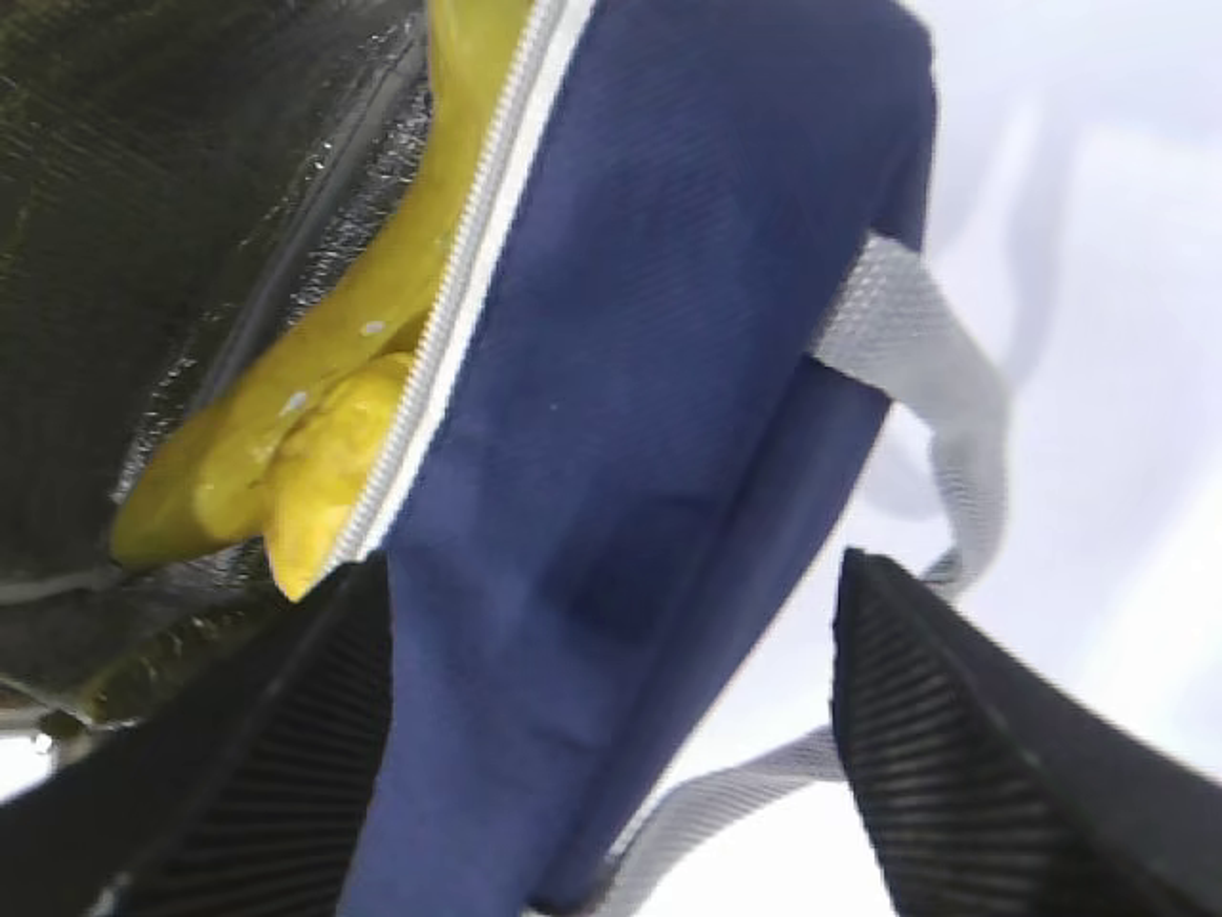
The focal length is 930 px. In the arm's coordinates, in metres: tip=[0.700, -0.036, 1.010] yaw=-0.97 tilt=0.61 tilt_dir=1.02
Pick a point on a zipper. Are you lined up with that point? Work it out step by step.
Zipper: at (520, 138)
Spot straight below the gripper: (645, 606)
Offset right in the image: about -0.011 m
Offset up in the image: about 0.064 m
Image right, in the arm's axes = (cos(yaw), sin(yaw)) = (cos(-0.97), sin(-0.97)) = (0.565, -0.825)
Image up, in the arm's axes = (-sin(yaw), cos(yaw)) = (0.825, 0.565)
Move = offset right * image right + offset up * image up = -0.011 * (0.565, -0.825) + 0.064 * (0.825, 0.565) = (0.047, 0.045) m
New position = tip + move = (0.700, -0.036) + (0.047, 0.045) = (0.747, 0.009) m
Length of the move = sqrt(0.047^2 + 0.045^2) = 0.065 m
Lined up (within 0.02 m)? 0.065 >= 0.02, so no
